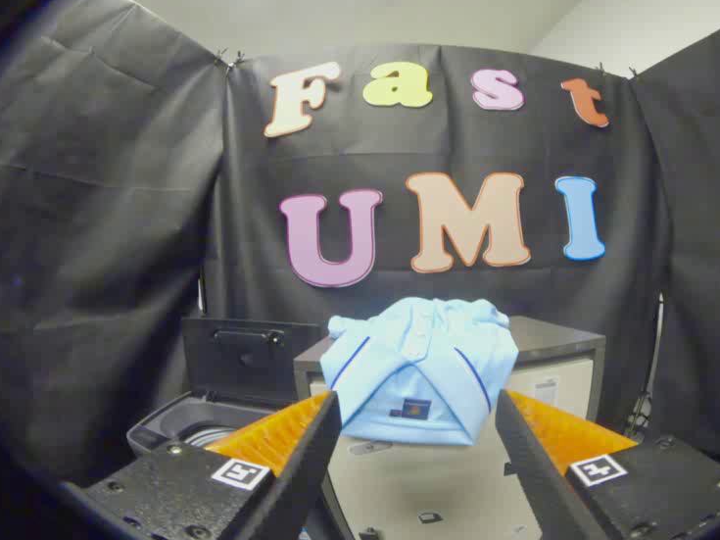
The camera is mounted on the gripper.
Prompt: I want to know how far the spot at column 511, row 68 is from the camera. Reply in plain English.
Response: Maybe 79.1 cm.

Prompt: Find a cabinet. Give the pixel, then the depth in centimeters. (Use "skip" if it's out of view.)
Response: column 554, row 347, 28.8 cm

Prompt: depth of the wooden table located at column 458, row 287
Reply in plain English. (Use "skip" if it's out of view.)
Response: skip

